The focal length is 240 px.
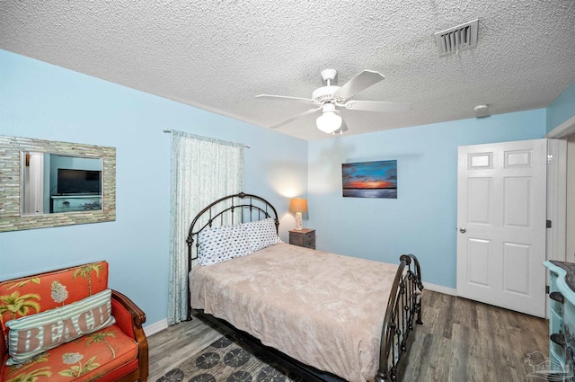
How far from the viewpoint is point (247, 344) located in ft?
7.18

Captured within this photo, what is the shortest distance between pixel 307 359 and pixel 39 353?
174cm

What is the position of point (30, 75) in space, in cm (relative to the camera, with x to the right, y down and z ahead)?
(-197, -89, 181)

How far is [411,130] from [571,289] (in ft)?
9.61

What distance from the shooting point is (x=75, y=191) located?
2020 mm

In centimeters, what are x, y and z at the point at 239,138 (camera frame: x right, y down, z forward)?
(-70, -75, 341)

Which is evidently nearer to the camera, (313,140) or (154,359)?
(154,359)

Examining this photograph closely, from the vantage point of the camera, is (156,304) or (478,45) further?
(156,304)

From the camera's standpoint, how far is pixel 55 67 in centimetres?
192

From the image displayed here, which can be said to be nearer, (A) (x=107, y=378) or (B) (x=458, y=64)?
(A) (x=107, y=378)

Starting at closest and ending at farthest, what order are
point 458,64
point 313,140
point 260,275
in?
point 458,64 → point 260,275 → point 313,140

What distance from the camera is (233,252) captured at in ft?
9.40

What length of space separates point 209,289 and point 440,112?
3448mm

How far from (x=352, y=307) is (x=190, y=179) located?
2.18 metres

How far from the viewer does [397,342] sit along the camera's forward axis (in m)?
1.75

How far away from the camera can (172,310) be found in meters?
2.61

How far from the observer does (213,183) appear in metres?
3.03

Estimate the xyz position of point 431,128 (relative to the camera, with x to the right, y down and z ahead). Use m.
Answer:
(2.17, -0.95, 3.54)

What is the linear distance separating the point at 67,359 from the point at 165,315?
46.0 inches

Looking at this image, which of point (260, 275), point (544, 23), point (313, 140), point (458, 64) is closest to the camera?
point (544, 23)

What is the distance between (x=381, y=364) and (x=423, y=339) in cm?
141

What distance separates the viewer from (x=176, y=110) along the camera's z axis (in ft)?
8.89

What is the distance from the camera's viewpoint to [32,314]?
1632mm
